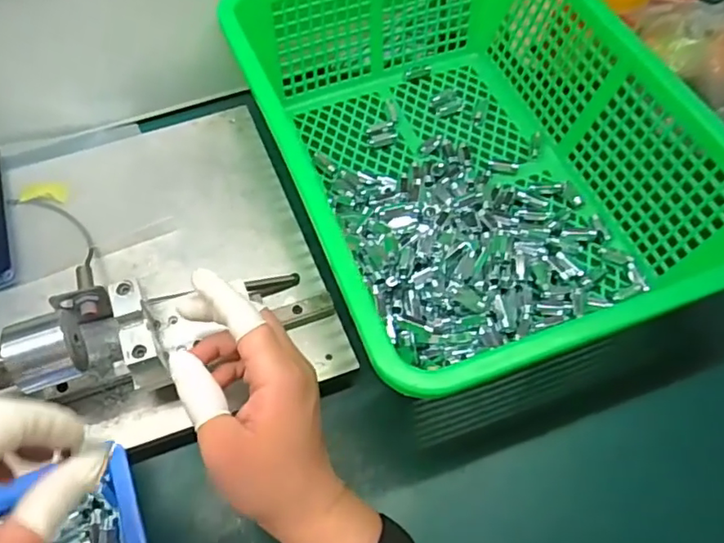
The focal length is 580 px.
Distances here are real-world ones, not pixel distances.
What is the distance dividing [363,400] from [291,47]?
1.115 ft

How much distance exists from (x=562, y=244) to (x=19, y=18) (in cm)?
49.4

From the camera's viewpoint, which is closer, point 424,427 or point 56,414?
point 56,414

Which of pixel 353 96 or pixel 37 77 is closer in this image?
pixel 37 77

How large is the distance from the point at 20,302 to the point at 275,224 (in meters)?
0.22

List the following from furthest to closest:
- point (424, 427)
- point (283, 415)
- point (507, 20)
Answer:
1. point (507, 20)
2. point (424, 427)
3. point (283, 415)

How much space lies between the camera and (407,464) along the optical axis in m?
0.42

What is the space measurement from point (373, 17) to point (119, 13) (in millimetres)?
234

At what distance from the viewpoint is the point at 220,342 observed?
364 millimetres

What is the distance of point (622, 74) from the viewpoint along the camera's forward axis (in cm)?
50.7

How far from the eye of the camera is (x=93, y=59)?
20.65 inches

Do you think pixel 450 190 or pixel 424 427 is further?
pixel 450 190

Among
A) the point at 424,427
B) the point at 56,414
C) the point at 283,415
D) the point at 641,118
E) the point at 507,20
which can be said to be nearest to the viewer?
the point at 56,414

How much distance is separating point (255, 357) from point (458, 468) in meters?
0.20

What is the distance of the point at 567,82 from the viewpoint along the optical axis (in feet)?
1.84

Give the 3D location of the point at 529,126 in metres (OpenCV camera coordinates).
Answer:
(0.160, -0.139, 0.595)

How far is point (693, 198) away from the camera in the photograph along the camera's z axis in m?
0.47

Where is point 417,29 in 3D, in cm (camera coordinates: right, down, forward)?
(5.3, -24.3, 61.3)

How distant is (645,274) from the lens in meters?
0.52

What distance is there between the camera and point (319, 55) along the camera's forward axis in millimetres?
584

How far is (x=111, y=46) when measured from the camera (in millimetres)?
524

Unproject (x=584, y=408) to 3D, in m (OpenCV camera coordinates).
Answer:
(0.171, 0.108, 0.467)

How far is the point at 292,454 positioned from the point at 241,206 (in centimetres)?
25.7
